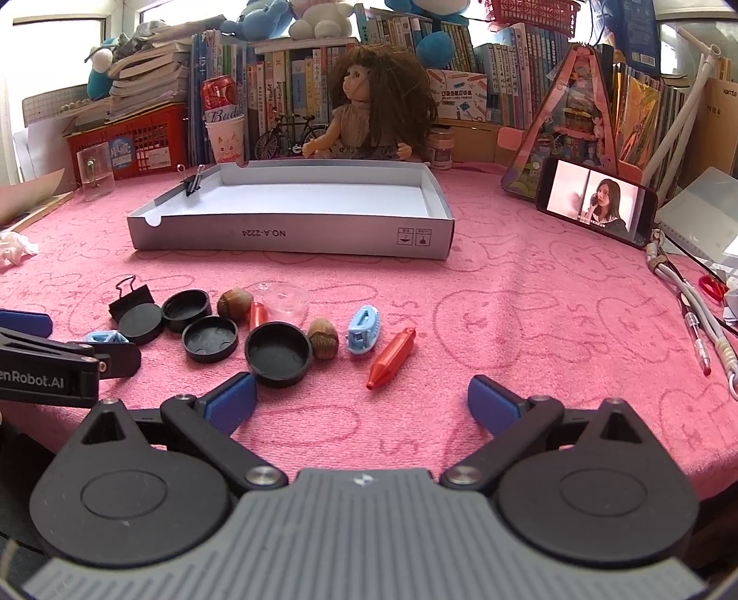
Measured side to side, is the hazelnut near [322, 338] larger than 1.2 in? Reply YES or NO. NO
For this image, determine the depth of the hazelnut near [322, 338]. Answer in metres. Estimated at 0.174 m.
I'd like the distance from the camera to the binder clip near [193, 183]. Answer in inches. Roughly 14.8 in from the viewpoint.
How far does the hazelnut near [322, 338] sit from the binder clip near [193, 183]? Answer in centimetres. Just about 32.3 cm.
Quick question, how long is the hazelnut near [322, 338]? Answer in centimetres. That's around 2.3 cm.
